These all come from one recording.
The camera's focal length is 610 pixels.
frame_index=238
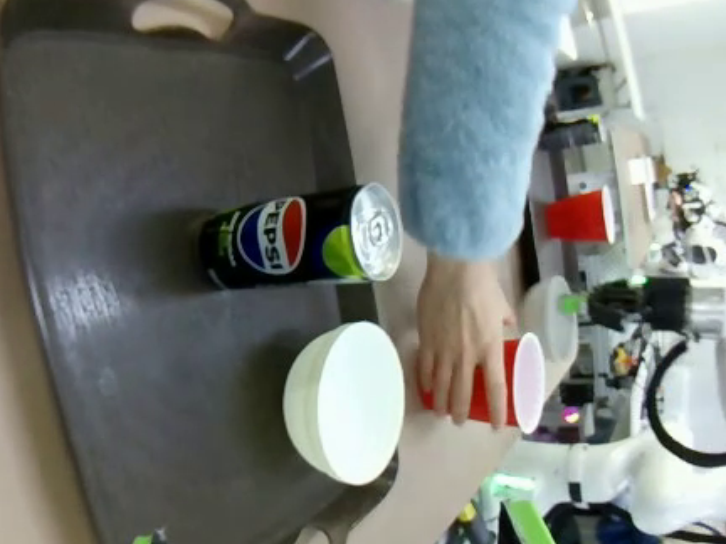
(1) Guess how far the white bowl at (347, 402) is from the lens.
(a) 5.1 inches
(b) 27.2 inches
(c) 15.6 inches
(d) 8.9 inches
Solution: c
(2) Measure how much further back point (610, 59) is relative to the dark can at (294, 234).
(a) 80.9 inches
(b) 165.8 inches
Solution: b
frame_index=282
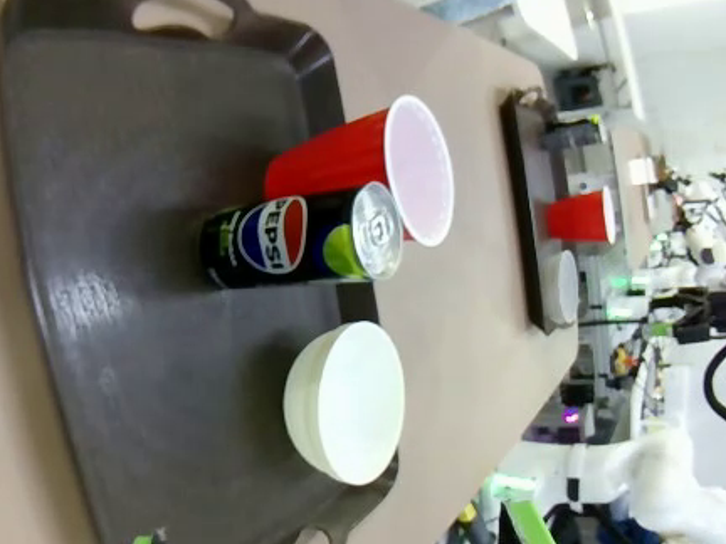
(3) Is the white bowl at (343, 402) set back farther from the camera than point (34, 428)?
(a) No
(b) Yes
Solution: b
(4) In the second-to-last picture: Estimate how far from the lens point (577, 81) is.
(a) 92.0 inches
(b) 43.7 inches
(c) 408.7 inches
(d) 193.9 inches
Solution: d
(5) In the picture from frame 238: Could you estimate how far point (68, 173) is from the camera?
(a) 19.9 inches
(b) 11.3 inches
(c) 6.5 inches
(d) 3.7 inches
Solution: b
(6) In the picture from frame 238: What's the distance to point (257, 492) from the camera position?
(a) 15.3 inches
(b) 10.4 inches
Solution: a
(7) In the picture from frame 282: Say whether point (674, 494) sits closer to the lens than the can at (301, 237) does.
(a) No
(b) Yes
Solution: a
